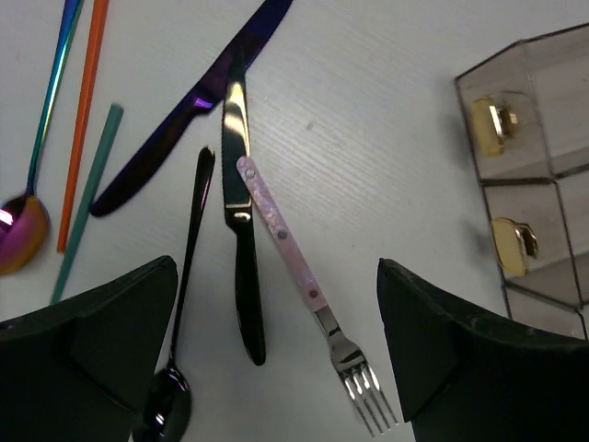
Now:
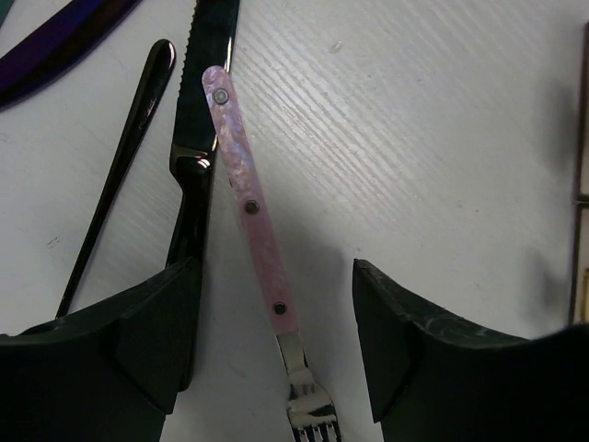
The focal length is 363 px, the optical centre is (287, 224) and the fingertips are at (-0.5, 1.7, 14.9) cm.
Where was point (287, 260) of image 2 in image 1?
[310, 262]
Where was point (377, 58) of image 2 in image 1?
[336, 126]
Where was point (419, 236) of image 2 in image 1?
[389, 228]
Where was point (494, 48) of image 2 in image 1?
[405, 103]
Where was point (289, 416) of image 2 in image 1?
[334, 364]
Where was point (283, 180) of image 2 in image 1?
[296, 213]
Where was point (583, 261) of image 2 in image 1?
[493, 219]
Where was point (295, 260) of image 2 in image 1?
[315, 261]
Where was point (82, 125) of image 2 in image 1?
[164, 210]
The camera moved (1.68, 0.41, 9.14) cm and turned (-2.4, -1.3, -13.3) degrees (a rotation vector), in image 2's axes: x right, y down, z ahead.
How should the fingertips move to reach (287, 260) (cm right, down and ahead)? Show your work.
Match in image 1: (310, 262)
Lens distortion: small
Without the rotation = (310, 262) rotated by (2.4, 1.3, 13.3) degrees = (311, 252)
Shift in x = 311 - 287 = 24 px
Pixels from centre = 311 - 287 = 24 px
Depth = (focal length · move right - pixels from centre · move ahead) / shift = (363 · 1.68 - 24 · 9.14) / 24 = (609.84 - 219.36) / 24 = 390.48 / 24 = 16.3 cm
Right of the camera = (x - centre x) · depth / focal length = (287 - 287) · 16.3 / 363 = 0.0 cm
Down from the camera = (y - centre y) · depth / focal length = (260 - 224) · 16.3 / 363 = 1.6 cm
From the fingertips = (right, down, depth) - fingertips = (0.0, 1.6, 16.3) - (-0.5, 1.7, 14.9) = (0.5, -0.1, 1.4) cm
Between the fingers? maybe
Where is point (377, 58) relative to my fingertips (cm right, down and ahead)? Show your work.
Match in image 1: (336, 126)
Lens distortion: small
Without the rotation = (336, 126) rotated by (2.4, 1.3, 13.3) degrees = (368, 124)
Shift in y = 124 - 58 = 66 px
Pixels from centre = 124 - 224 = -100 px
Depth = (focal length · move down - pixels from centre · move ahead) / shift = (363 · 0.41 - (-100) · 9.14) / 66 = (148.83 - (-914)) / 66 = 1062.83 / 66 = 16.1 cm
Right of the camera = (x - centre x) · depth / focal length = (377 - 287) · 16.1 / 363 = 4.0 cm
Down from the camera = (y - centre y) · depth / focal length = (58 - 224) · 16.1 / 363 = -7.4 cm
From the fingertips = (right, down, depth) - fingertips = (4.0, -7.4, 16.1) - (-0.5, 1.7, 14.9) = (4.5, -9.1, 1.2) cm
Between the fingers? no
